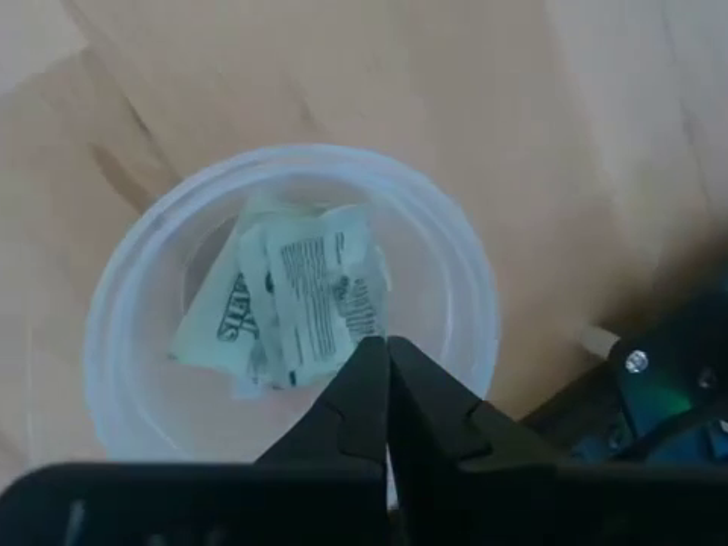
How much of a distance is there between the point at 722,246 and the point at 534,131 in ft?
0.383

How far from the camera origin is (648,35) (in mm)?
189

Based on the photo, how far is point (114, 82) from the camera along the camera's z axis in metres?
0.135

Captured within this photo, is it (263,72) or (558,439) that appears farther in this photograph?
(558,439)

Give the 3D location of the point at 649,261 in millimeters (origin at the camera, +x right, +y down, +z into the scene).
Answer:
(123, -5, 218)

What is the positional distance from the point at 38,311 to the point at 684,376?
24.1 cm

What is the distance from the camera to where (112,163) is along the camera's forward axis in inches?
5.53

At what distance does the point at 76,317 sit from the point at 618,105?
20.7 centimetres

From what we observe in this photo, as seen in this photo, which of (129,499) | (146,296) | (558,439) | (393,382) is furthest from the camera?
(558,439)

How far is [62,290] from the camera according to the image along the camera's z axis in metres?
0.145

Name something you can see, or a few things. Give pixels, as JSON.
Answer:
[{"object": "clear round bin", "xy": [293, 156]}]

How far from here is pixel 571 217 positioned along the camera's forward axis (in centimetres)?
19.9

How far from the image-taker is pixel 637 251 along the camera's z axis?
214 mm

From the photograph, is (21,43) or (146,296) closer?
(21,43)

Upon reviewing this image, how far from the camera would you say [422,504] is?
75 mm

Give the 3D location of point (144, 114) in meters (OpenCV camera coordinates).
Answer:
(-0.064, -0.046, 0.140)

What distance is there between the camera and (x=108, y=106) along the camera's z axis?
13.6cm
